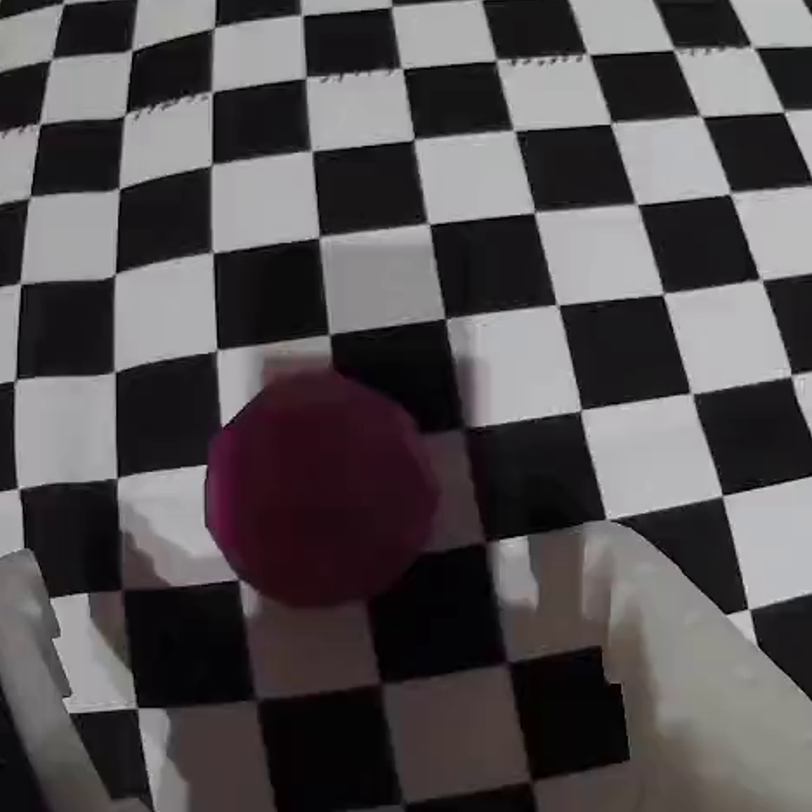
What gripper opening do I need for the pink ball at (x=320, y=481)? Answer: It's about 3.3cm across.
